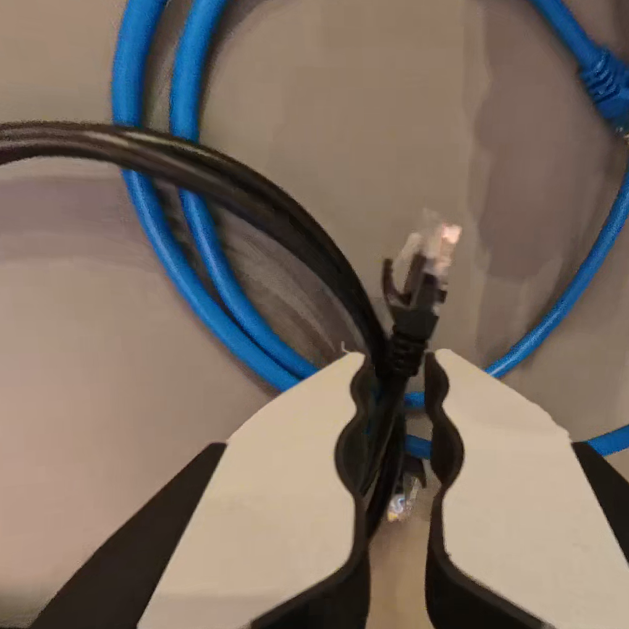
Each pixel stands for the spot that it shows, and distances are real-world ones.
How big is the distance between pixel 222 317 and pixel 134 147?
0.041m

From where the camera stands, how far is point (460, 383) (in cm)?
10.5

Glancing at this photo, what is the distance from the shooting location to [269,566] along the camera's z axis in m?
0.068

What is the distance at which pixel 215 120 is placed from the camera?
13.4 cm

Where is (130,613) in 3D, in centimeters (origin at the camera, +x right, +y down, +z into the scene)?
(-2.3, 4.0, 6.4)

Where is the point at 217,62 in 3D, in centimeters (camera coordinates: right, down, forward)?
(-2.0, -5.5, 13.2)

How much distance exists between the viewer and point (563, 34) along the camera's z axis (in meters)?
0.151

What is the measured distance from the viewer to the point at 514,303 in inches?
6.79

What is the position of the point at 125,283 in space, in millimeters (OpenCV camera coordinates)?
(-44, -5, 135)

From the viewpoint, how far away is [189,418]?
0.145 metres

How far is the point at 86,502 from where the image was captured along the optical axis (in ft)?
0.462

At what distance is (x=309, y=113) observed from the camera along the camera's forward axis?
140 mm

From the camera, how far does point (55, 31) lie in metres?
0.123
